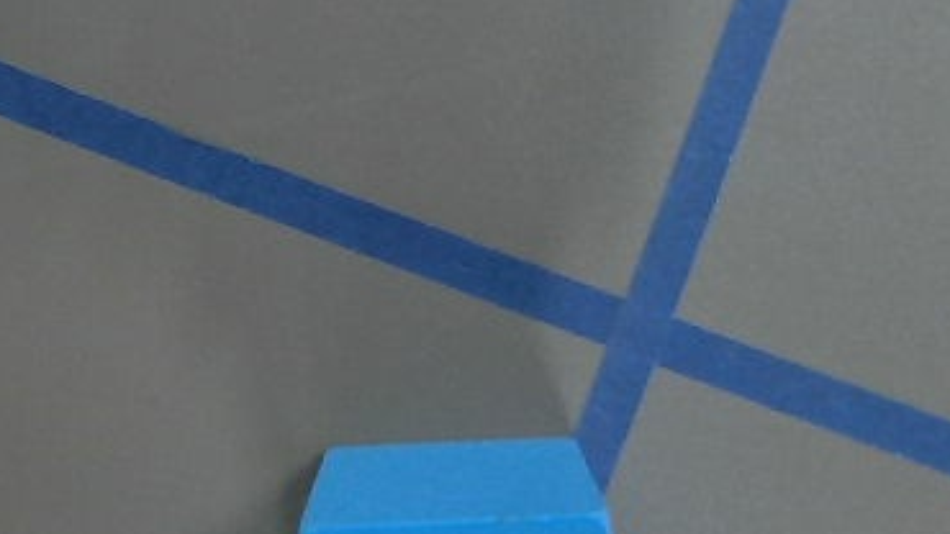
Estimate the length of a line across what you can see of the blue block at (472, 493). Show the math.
True size ≈ 4.9 cm
Edges: (310, 500), (600, 489)
Size in pixels = sqrt((600 - 310)^2 + (500 - 489)^2) = 290 px
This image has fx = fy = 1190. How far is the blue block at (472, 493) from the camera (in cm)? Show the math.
Depth = focal length * true size / size in pixels = 1190 * 4.9 / 290 = 20.1 cm
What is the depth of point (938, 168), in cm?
23.0
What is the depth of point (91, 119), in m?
0.233
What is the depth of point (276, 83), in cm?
23.2
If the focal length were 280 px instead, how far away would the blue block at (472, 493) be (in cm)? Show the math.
Depth = focal length * true size / size in pixels = 280 * 4.9 / 290 = 4.7 cm
